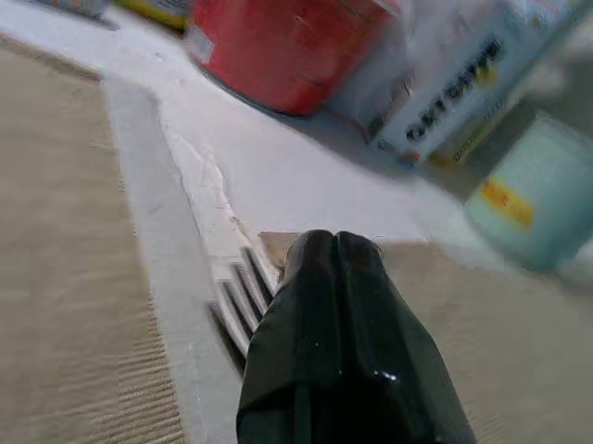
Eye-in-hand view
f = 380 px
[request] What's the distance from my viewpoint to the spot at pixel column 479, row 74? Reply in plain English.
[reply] The spot at pixel column 479, row 74 appears at a camera distance of 25.1 cm.
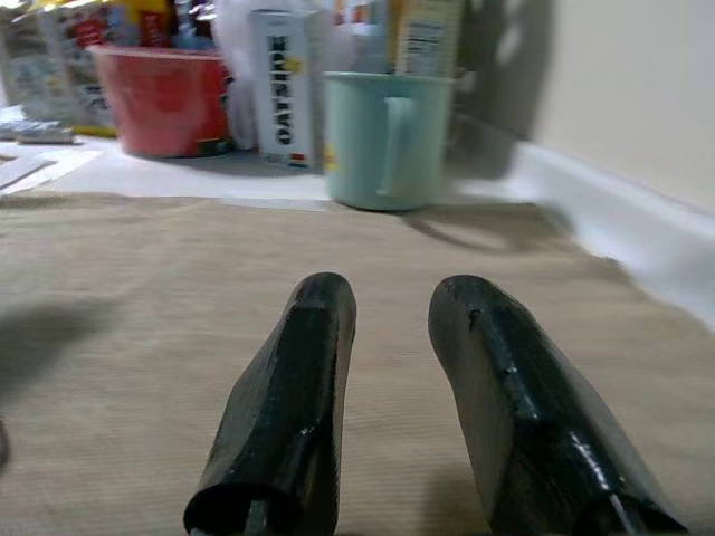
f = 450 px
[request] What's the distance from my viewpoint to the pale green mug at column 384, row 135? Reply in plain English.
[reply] The pale green mug at column 384, row 135 appears at a camera distance of 27.2 cm.
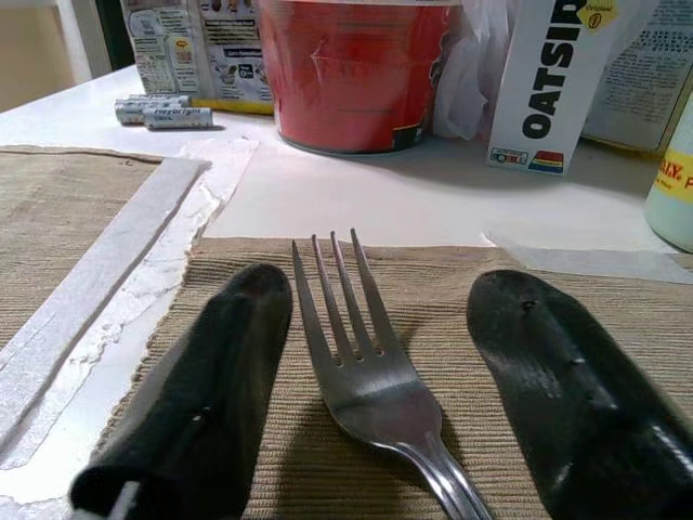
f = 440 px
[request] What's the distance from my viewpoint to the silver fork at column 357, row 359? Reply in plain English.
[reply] The silver fork at column 357, row 359 appears at a camera distance of 12.3 cm.
